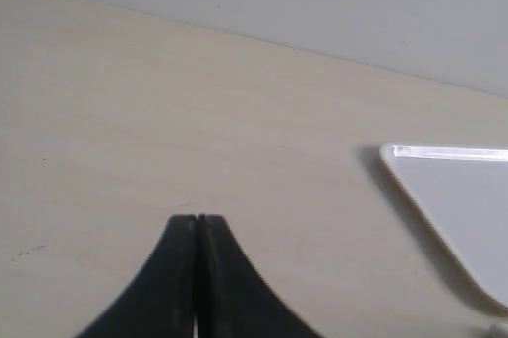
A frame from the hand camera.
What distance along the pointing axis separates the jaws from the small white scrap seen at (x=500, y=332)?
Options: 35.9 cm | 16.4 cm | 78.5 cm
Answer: 16.4 cm
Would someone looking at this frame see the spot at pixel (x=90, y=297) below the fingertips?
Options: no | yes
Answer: yes
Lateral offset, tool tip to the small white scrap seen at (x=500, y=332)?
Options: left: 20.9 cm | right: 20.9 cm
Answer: right: 20.9 cm
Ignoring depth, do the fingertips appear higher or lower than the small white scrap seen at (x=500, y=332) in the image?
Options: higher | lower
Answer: higher
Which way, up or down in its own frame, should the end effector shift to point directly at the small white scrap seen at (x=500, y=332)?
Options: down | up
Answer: down
